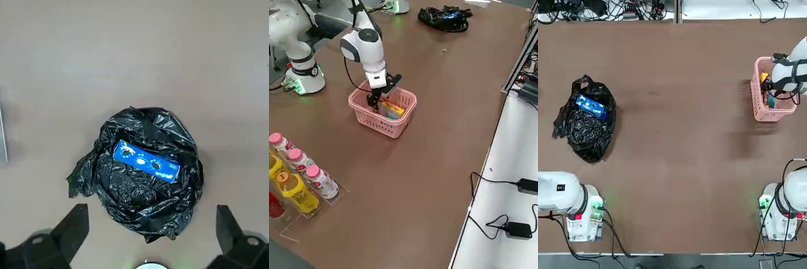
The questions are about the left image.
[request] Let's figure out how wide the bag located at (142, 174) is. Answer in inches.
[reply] 13.1 in
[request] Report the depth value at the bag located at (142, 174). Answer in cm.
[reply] 64.9 cm
